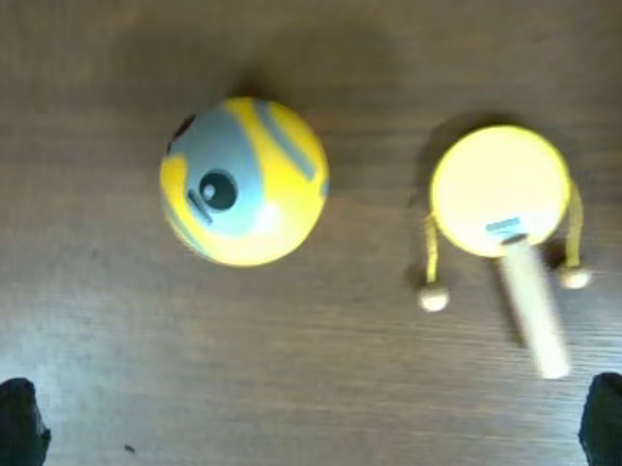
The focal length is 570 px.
How far from the camera would you say the yellow-grey ball at (244, 181) is? Reply in plain English.
=> I'd say 7.0 inches.
The wooden stick at (535, 316) is how far from the camera? Reply in plain English.
=> I'd say 8.9 inches.
Length of the straight line joining the yellow-grey ball at (244, 181) and the wooden stick at (535, 316)? Reply in plain English.
=> The distance is about 5.1 inches.
What's the distance from my viewpoint to the spot at pixel (311, 433)? Reply in plain English.
=> Depth: 10.4 inches.
distance camera the spot at pixel (13, 39)
Reply in plain English.
=> About 9.0 inches from the camera.
Can you tell how far the spot at pixel (123, 123) is from the camera? Reply in plain English.
=> That's 9.2 inches.
How much distance separates the camera from the spot at pixel (95, 456)? Reply in plain English.
=> It's 11.0 inches away.
